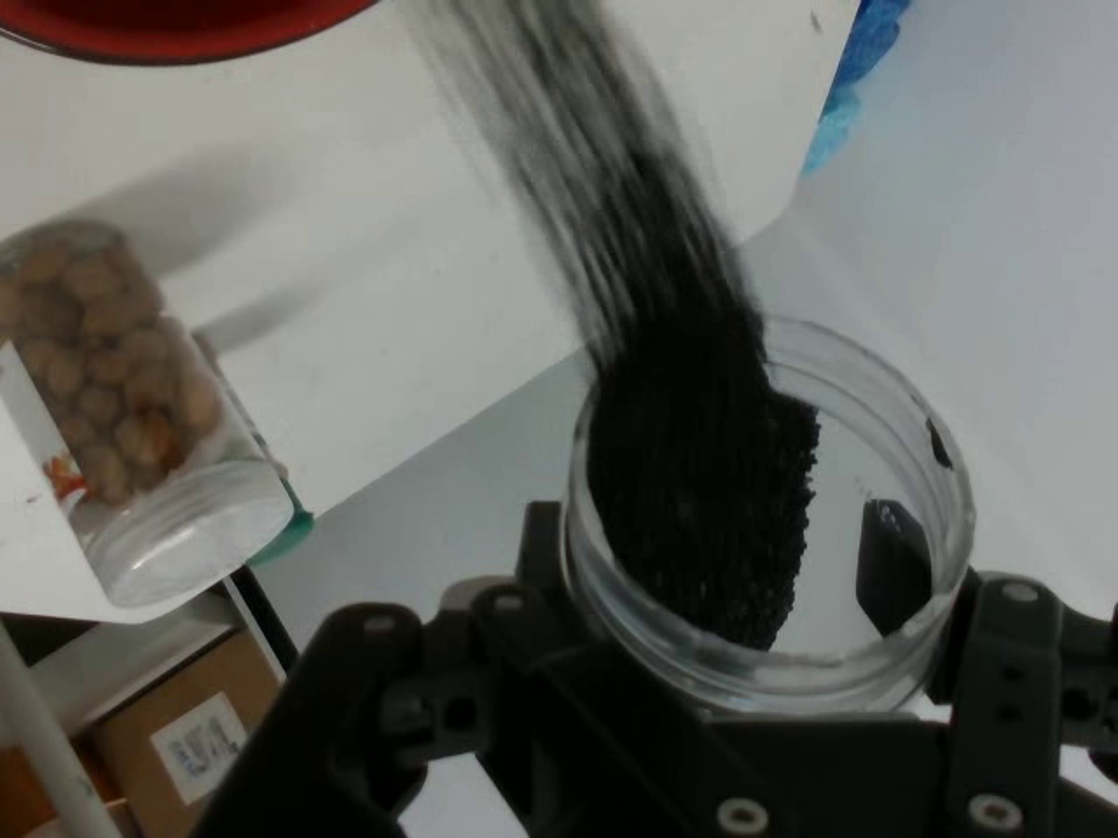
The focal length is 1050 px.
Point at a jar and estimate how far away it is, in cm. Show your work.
Location: (168, 493)
Edge pixels: (30, 231), (215, 580)
Size in the image = sqrt((215 - 30)**2 + (580 - 231)**2) = 395 px
Real size ~ 13.5 cm
Distance = focal length * real size / size in the image = 1050 * 13.5 / 395 = 35.9 cm
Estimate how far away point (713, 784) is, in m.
0.096
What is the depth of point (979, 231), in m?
1.057
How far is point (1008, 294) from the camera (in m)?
1.063
